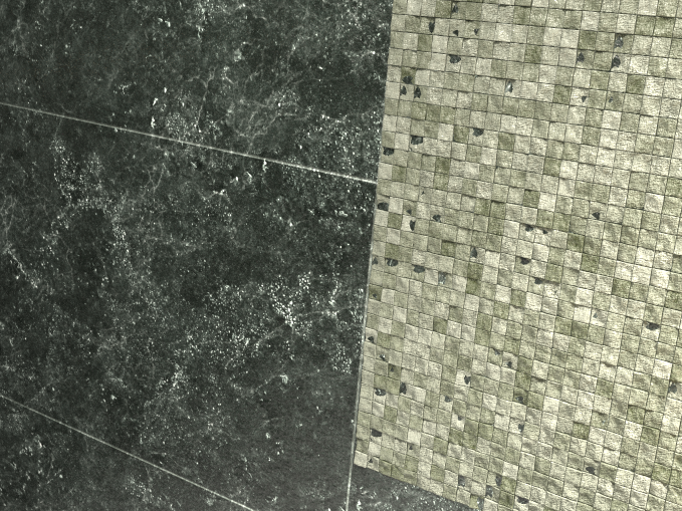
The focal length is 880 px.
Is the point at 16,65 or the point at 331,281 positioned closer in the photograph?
the point at 331,281

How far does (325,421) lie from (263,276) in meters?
0.23

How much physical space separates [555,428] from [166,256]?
0.67 meters

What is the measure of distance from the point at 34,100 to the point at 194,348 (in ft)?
1.65

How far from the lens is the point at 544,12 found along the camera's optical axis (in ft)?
3.20

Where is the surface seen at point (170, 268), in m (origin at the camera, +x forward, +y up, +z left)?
(1.39, -0.02, 0.26)

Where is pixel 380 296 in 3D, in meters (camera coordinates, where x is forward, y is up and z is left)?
(1.17, -0.06, -0.05)

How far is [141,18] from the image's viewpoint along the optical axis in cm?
134

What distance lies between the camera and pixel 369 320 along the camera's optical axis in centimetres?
119

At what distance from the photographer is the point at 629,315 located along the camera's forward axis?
3.18 feet

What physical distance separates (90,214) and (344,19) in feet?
1.92

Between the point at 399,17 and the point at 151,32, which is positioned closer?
the point at 399,17

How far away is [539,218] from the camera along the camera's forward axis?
1.02 metres

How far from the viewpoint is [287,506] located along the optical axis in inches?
52.5

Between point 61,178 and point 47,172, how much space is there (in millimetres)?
36

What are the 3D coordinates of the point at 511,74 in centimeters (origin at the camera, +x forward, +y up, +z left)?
(101, 21, -20)

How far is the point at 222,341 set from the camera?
1354 millimetres

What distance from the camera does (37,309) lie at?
1.60 meters

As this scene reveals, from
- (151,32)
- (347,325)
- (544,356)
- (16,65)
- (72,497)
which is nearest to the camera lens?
(544,356)

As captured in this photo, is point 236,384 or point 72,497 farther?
point 72,497

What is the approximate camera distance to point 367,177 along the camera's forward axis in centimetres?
115

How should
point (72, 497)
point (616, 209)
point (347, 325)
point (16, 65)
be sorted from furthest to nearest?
point (72, 497)
point (16, 65)
point (347, 325)
point (616, 209)

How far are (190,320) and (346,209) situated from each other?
36cm
